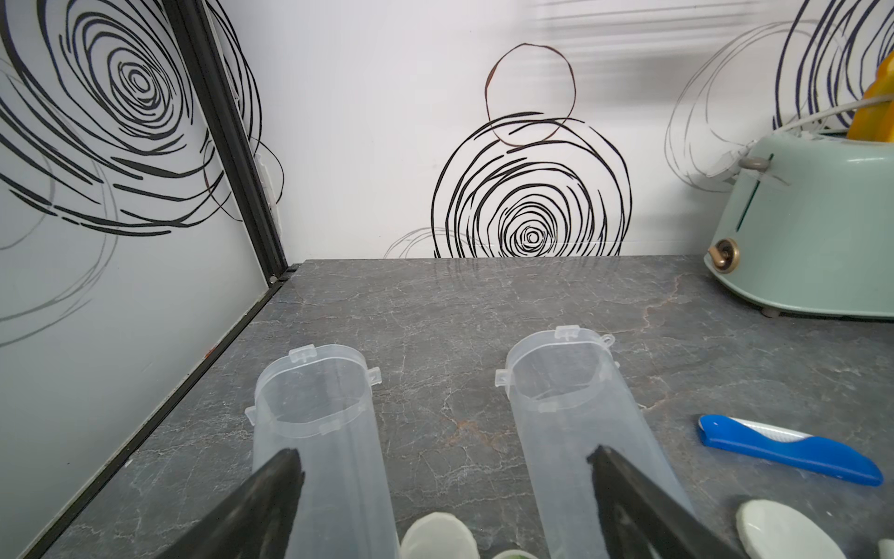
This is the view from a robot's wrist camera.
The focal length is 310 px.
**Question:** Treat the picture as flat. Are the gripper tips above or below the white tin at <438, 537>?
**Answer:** above

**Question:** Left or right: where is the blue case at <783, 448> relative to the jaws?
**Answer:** right

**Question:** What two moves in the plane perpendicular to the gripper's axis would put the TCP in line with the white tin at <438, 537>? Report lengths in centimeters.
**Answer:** left 0.3; down 11.9

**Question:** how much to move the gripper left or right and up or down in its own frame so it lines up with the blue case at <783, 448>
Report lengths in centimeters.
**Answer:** right 24.0; down 10.9

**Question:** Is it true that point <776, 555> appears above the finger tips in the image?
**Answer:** no

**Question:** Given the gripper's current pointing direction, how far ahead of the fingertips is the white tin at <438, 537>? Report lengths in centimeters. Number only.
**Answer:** 3.8

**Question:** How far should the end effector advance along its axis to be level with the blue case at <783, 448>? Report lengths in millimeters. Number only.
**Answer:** 84

